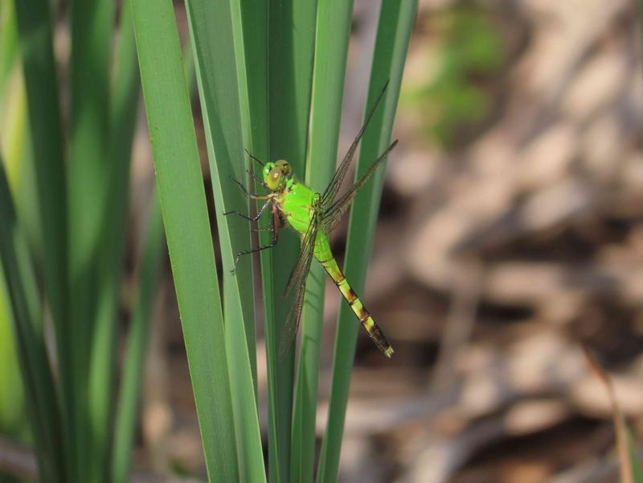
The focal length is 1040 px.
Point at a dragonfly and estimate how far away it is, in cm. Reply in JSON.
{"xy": [313, 229], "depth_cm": 18.7}
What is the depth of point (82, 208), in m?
0.183
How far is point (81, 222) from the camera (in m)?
0.184
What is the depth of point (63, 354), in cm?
18.0
